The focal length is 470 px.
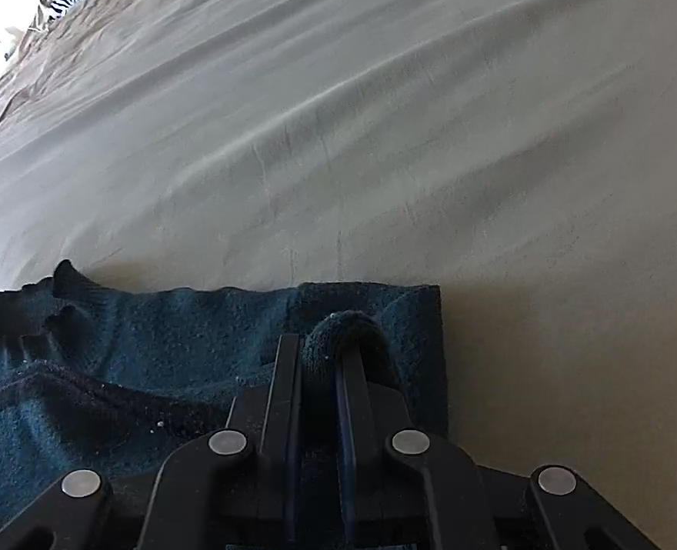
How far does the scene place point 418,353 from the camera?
0.572 ft

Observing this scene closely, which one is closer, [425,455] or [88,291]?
[425,455]

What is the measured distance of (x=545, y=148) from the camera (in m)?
0.217

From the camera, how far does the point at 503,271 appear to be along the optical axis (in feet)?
0.656

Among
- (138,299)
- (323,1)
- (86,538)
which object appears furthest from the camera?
(323,1)

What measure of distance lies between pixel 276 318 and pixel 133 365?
91mm

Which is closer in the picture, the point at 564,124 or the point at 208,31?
the point at 564,124

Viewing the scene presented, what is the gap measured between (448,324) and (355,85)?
0.582ft

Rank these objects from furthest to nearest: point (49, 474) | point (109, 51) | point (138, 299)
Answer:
point (109, 51), point (138, 299), point (49, 474)

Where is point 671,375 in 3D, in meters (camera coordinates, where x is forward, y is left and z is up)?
(0.146, -0.127, -0.042)

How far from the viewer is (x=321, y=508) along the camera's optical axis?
15.2 centimetres

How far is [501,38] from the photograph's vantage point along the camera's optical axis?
0.263 m

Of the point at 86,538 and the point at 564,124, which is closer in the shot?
the point at 86,538

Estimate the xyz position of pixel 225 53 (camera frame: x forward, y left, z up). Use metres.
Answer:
(0.412, 0.107, 0.211)

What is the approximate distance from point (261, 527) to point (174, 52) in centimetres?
52.9

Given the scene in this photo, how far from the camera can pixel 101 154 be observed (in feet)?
1.344

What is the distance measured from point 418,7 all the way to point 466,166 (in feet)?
0.561

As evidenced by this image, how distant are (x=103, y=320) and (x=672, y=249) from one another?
306 millimetres

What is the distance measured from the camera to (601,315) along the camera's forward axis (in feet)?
0.563

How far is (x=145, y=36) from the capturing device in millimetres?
576

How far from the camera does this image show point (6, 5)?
145.9 cm

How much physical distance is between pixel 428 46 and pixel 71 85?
592 millimetres

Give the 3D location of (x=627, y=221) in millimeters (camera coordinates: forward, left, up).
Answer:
(183, -129, 21)
